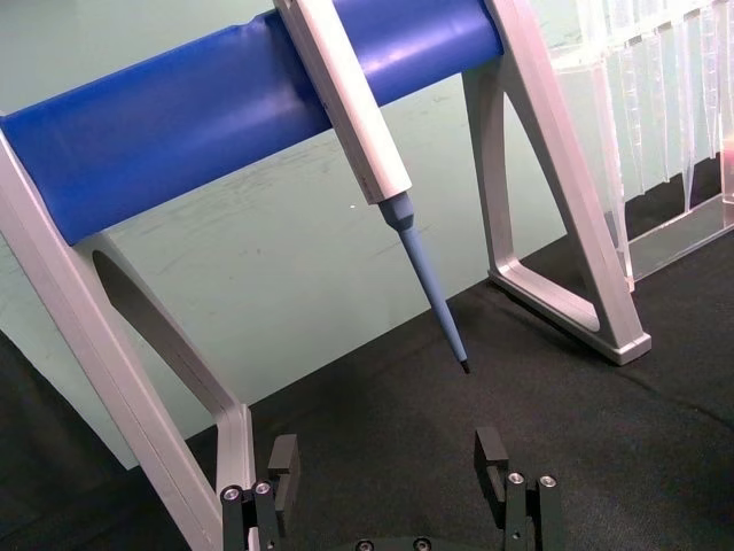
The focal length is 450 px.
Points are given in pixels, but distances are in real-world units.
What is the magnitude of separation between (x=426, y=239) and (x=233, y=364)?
1.223ft

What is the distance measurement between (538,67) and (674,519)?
0.803 feet

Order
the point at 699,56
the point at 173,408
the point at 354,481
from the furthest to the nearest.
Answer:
the point at 173,408, the point at 699,56, the point at 354,481

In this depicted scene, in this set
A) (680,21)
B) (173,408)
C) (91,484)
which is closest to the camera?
(680,21)

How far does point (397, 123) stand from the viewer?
69.2 centimetres

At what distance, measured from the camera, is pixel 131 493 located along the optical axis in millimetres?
374

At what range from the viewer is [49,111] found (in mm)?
227

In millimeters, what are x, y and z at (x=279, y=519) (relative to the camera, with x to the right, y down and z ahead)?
(-26, 73, 130)

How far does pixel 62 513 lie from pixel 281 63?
407mm

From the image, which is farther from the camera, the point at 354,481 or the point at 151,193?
the point at 354,481

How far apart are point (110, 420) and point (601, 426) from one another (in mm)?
634

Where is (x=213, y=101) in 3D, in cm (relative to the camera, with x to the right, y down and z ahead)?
(-8.3, -8.9, 23.9)

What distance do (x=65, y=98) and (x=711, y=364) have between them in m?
0.40

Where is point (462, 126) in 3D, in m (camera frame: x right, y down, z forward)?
(0.154, -0.232, 0.738)

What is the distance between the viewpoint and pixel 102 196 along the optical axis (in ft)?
0.77

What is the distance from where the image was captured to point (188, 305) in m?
0.66

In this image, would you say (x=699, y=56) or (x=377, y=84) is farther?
(x=699, y=56)

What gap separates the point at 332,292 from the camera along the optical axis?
0.73 meters

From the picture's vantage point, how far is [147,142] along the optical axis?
0.775 ft

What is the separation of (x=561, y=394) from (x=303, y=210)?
0.47 m

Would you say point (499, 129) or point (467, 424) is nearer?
point (467, 424)

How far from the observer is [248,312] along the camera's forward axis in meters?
0.69

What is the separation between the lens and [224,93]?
24.0 centimetres
